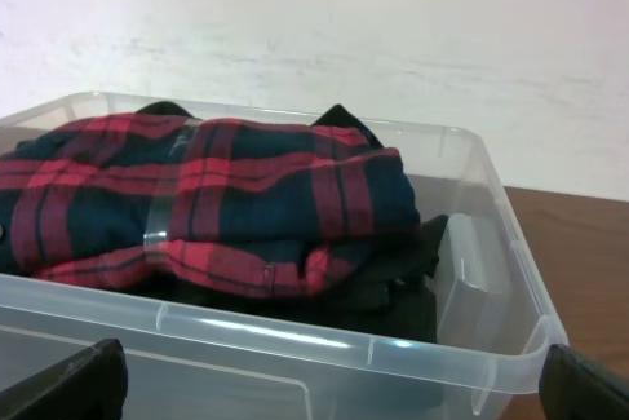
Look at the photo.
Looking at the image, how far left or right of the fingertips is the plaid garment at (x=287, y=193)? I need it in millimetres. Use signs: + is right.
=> -25
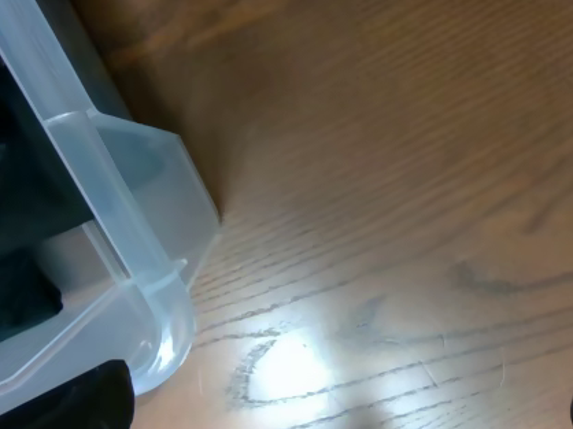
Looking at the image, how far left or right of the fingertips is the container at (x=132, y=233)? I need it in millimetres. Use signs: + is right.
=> -70
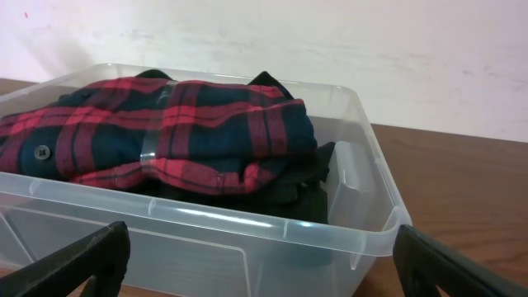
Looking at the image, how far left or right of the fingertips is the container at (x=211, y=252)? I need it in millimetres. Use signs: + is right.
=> -35
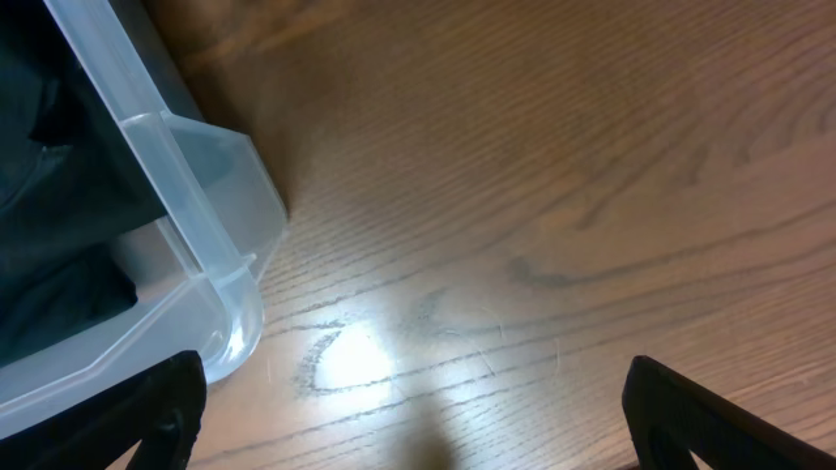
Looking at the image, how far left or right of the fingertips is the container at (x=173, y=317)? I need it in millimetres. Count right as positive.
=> -163
